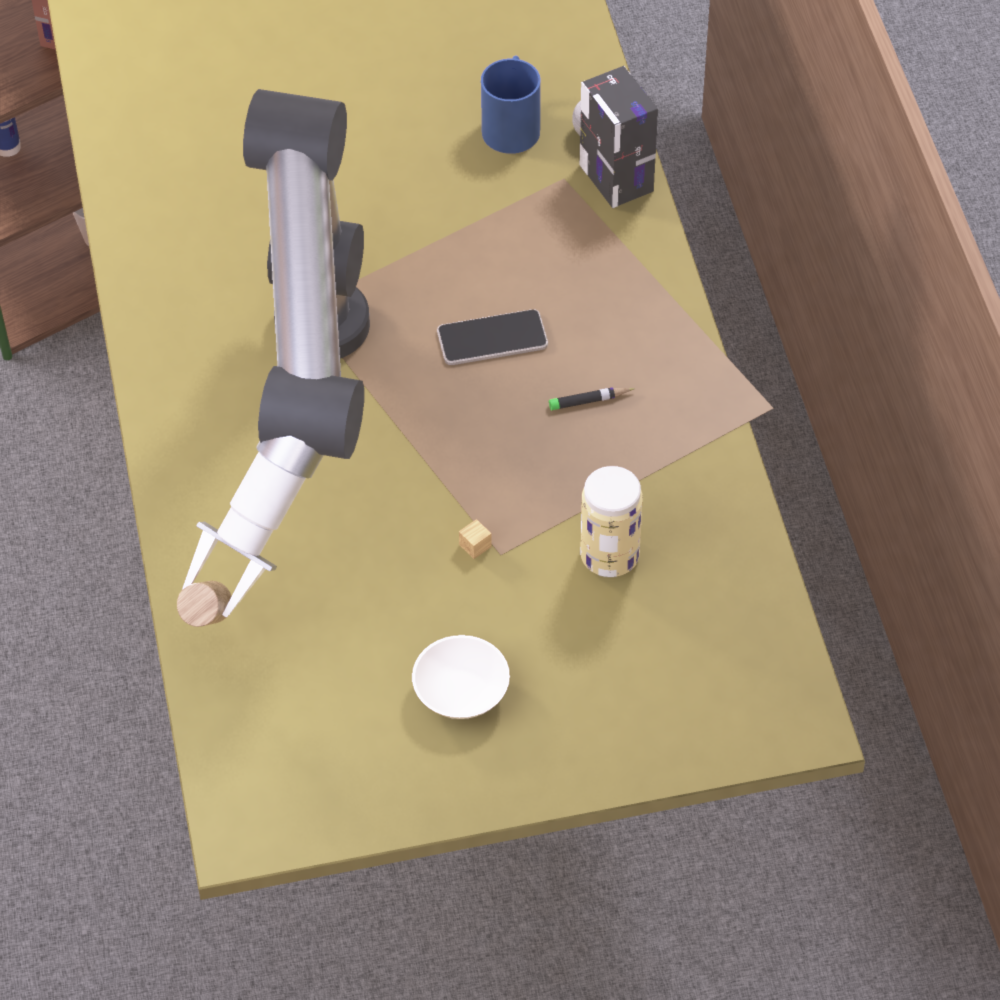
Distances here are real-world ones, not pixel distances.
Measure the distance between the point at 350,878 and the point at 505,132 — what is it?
113.0cm

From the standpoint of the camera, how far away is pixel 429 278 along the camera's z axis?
382.4cm

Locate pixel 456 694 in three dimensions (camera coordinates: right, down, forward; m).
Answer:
(-0.054, 0.239, 3.419)

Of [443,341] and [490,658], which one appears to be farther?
[443,341]

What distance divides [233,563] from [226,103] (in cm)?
81.7

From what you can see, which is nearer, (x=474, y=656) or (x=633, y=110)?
(x=474, y=656)

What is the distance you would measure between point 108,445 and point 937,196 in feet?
5.171

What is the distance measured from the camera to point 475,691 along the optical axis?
11.224 ft

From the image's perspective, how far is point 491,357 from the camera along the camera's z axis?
3.735m

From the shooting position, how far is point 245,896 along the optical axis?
162.51 inches

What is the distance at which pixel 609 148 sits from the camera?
3818mm

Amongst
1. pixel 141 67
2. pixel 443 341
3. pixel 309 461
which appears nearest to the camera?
pixel 309 461

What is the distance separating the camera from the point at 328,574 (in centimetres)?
353.2

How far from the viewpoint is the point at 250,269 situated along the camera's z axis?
151.12 inches

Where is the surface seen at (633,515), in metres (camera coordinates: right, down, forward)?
(0.165, 0.019, 3.429)

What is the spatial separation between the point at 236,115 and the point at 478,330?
54.4 cm

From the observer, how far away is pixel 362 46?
13.435 feet
